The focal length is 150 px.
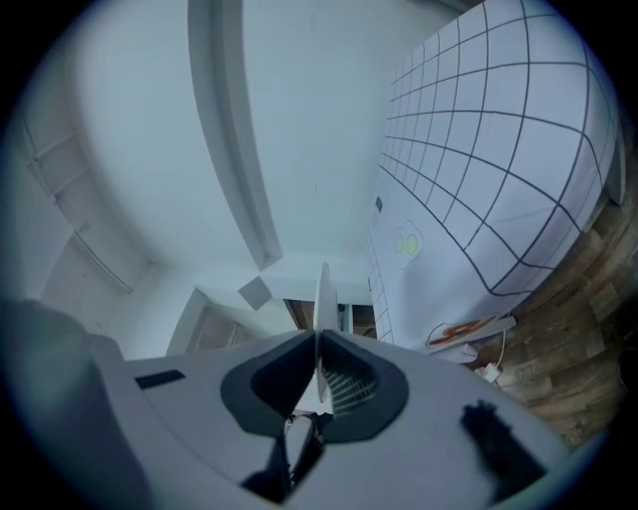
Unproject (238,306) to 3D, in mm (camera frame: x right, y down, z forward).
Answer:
(-753, 497, 1255)

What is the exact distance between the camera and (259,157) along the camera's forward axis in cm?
63.5

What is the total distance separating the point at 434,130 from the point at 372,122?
421 mm

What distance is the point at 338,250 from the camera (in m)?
1.08

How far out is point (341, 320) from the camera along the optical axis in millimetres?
1500

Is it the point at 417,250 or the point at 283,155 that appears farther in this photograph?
the point at 283,155

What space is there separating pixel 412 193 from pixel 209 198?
859mm

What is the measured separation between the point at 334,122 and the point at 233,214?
657 mm

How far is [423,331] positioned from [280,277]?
0.98 m

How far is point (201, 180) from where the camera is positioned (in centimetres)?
56.9

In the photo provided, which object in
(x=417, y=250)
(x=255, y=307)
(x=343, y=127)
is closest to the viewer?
(x=417, y=250)

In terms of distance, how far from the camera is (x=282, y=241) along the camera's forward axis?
1.05 metres

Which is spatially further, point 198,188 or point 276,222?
point 276,222

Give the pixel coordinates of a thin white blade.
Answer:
(323,289)

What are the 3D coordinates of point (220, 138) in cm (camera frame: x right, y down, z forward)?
(-45.2, -51.9, 51.5)

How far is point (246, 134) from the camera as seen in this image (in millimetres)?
551

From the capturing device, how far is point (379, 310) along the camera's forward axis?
490 mm

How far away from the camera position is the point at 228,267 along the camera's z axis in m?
1.10
